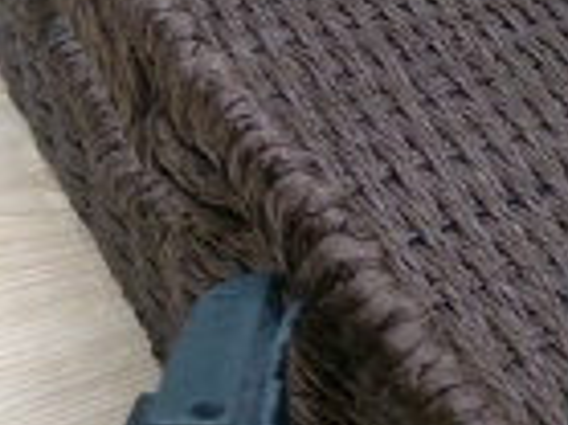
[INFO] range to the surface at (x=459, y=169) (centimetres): 26.1
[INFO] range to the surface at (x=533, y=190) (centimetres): 25.5
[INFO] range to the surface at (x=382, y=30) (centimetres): 30.6
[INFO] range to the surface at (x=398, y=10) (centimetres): 31.6
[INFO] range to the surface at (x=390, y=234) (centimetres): 24.1
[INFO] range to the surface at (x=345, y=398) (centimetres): 9.6
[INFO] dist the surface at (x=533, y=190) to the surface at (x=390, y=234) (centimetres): 4.7
